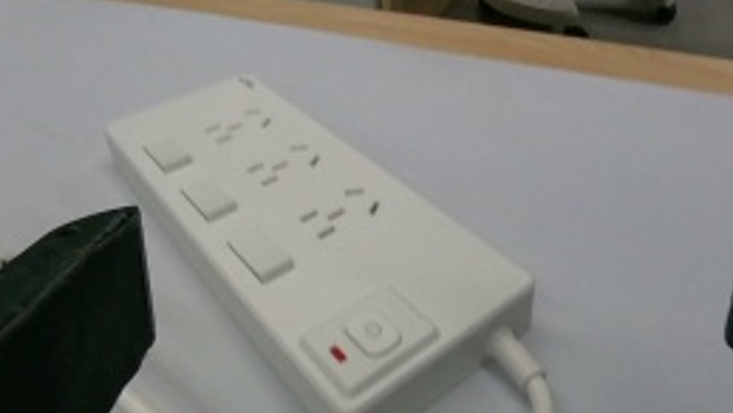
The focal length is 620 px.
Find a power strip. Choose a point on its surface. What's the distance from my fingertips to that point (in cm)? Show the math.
Where the fingertips would meet: pixel (432, 222), depth ≈ 11.2 cm
Power strip: pixel (369, 295), depth ≈ 21.2 cm
Forward = object depth − fingertip depth = 21.2 − 11.2 = 10.0 cm
Right of the fingertips ≈ -1.4 cm
Down from the fingertips ≈ 3.1 cm
Total distance = √(forward² + right² + down²) = √(10.0² + (-1.4)² + 3.1²) = 10.6 cm
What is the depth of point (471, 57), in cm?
40.5
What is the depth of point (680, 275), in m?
0.249
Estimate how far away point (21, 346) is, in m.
0.064
